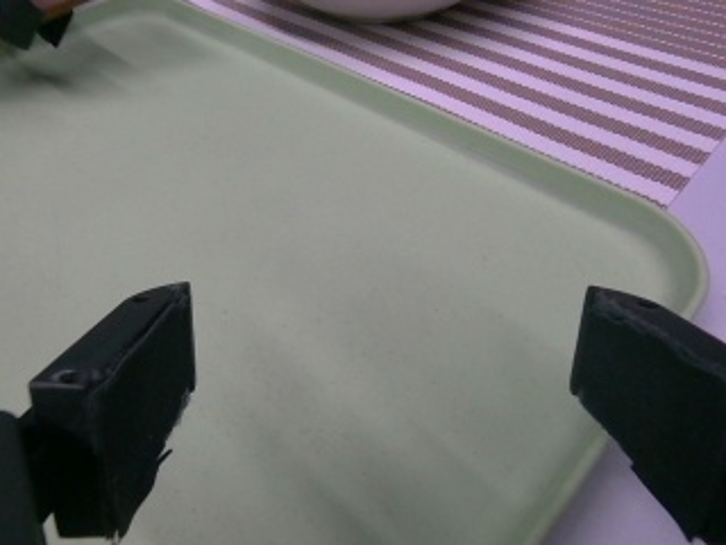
1. Taking 24 centimetres as the threshold, is the spot at 627,478 beyond it from the camera? Write 1 for yes and 0 for no.
0
2. Is the separation between the spot at 706,89 and the camera under 50 centimetres? Write 1 for yes and 0 for no.
1
3. Which has the larger distance to the camera, the spot at 454,282 or the spot at 656,37?
the spot at 656,37
4. Could you estimate how far the spot at 606,373 is from the camera, in centimetres?
9.0 centimetres
5. Work out how far the spot at 597,500 is from the camera's viewpoint. Answer in centimetres.
12.8 centimetres
